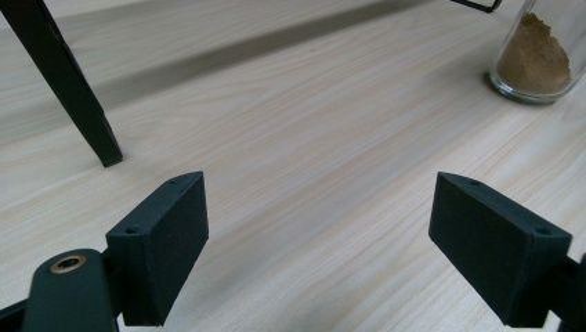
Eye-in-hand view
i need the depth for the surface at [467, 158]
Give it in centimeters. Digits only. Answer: 19.0
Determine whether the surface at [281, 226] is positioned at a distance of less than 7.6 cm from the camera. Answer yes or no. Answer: No
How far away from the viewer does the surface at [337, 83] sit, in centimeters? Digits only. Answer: 24.4
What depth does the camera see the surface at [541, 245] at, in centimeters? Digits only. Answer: 6.1
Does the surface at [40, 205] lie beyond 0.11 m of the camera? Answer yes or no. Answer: Yes
